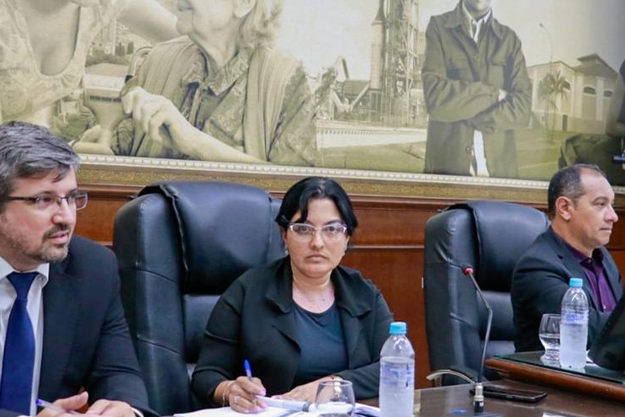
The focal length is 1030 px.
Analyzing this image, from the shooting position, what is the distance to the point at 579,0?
4909 mm

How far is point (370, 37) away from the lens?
4215mm

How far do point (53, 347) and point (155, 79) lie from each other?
1.85 metres

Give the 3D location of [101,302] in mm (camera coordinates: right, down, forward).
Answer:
(-415, 185, 2044)

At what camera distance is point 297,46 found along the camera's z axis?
4001mm

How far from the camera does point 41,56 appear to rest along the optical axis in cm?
340

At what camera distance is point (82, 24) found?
3474 millimetres

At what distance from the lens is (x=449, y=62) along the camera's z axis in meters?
4.47

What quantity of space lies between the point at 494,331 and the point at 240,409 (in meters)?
1.30

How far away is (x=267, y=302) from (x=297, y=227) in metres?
0.19

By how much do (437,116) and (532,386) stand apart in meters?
2.23

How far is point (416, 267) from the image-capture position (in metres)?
4.38

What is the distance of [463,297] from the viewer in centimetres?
302

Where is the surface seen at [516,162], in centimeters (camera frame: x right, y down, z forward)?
(94, -21, 469)

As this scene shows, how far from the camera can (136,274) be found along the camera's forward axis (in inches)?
96.4

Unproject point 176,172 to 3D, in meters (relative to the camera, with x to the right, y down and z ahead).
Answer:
(-0.49, -0.13, 3.71)

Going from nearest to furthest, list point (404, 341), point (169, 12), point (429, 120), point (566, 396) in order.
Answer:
1. point (404, 341)
2. point (566, 396)
3. point (169, 12)
4. point (429, 120)

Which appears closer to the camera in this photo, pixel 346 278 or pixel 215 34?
pixel 346 278

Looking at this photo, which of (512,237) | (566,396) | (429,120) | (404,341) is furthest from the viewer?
(429,120)

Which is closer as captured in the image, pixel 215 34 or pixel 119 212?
pixel 119 212

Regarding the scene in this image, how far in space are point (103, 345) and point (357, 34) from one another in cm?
240

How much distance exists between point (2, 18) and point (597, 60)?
115 inches

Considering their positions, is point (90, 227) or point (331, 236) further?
point (90, 227)
